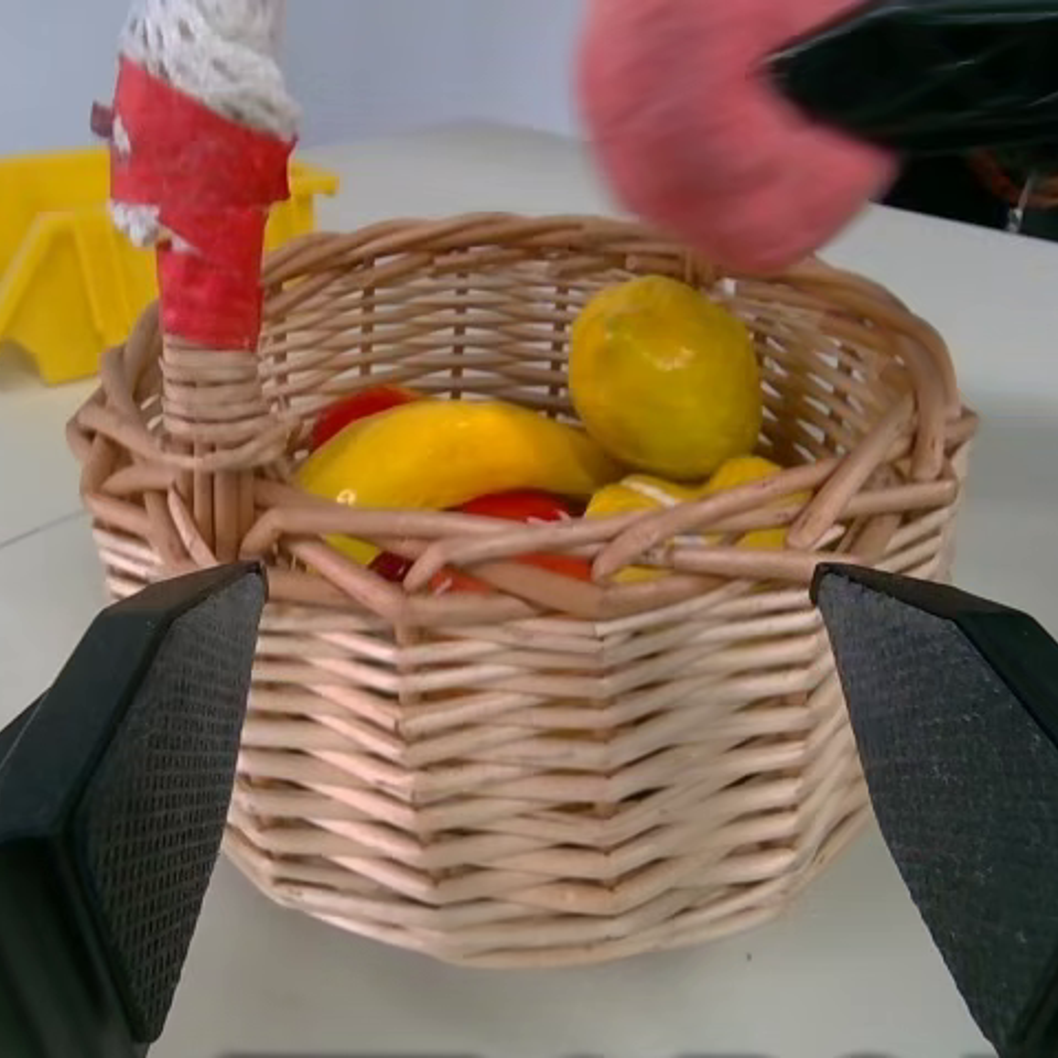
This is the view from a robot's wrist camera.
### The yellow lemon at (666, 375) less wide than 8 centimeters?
Yes.

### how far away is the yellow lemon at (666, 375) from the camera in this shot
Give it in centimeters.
About 23.5 centimeters from the camera.

